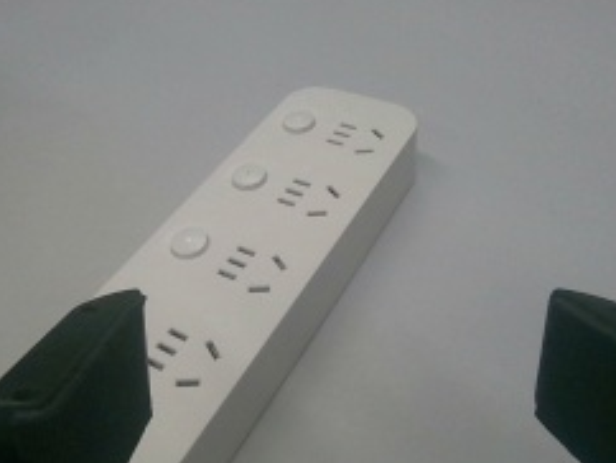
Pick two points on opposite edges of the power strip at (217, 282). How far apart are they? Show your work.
Actual size ≈ 7.3 cm
Edges: (150, 238), (307, 342)
Apparent size = √((307 − 150)² + (342 − 238)²) = 188 px
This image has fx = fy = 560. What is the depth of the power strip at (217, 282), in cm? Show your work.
Depth = focal length × actual size ÷ apparent size = 560 × 7.3 ÷ 188 = 21.7 cm
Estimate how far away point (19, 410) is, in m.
0.064
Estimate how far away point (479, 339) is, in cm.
21.1
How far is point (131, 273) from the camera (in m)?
0.206
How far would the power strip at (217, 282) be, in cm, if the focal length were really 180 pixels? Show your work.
Depth = focal length × actual size ÷ apparent size = 180 × 7.3 ÷ 188 = 7.0 cm
